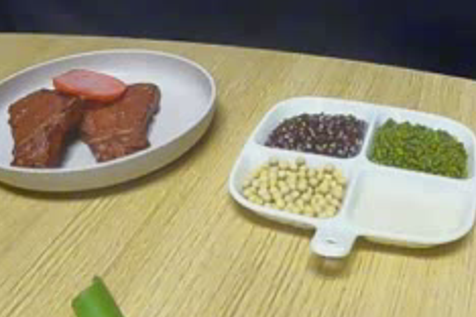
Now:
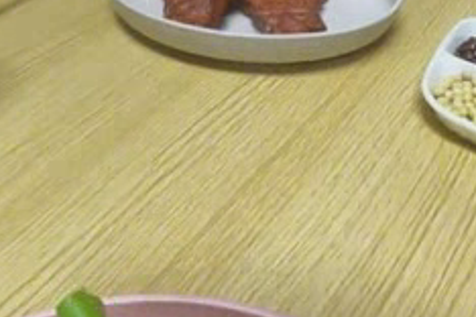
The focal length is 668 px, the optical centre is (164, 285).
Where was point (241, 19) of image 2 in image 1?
[80, 148]
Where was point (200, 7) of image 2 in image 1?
[40, 146]
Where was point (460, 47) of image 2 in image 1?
[270, 134]
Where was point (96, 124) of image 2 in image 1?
out of view
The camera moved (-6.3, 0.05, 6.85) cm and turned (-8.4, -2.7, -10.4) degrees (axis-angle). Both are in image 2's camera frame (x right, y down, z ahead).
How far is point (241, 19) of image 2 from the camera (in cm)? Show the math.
Match in image 1: (80, 148)
Lens distortion: too large to triangulate
Depth by eye: about 40.6 cm
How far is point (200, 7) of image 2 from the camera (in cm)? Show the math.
Match in image 1: (40, 146)
Lens distortion: too large to triangulate
Depth by eye: about 39.1 cm
